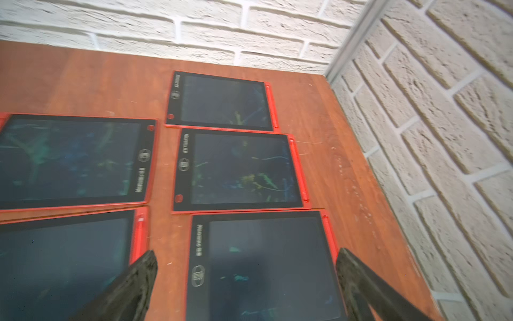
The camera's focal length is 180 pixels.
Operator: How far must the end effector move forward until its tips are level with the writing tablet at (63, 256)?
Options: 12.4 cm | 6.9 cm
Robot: 6.9 cm
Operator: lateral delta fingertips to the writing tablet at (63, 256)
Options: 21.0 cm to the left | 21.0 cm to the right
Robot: 21.0 cm to the left
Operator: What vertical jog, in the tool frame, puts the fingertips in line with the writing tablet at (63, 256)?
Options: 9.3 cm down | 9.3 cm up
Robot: 9.3 cm down
